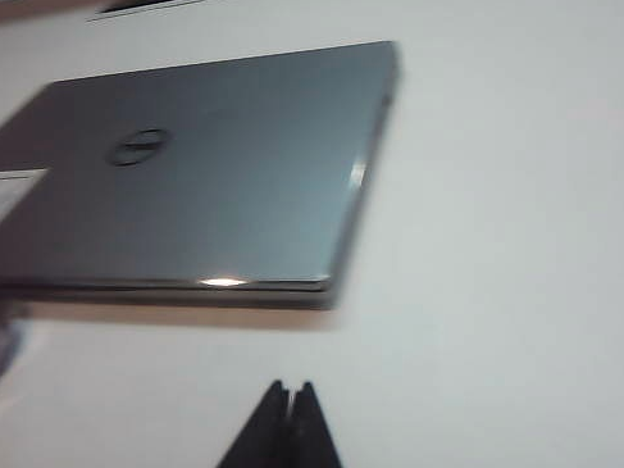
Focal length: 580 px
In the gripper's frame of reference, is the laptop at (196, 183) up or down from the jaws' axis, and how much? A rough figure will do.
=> Down 4 in
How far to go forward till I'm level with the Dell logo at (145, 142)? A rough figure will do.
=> 11 in
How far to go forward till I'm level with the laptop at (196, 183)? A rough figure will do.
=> 9 in
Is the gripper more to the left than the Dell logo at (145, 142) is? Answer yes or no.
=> No
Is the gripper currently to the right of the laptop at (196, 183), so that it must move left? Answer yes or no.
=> Yes
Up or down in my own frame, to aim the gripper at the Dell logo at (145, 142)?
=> Down
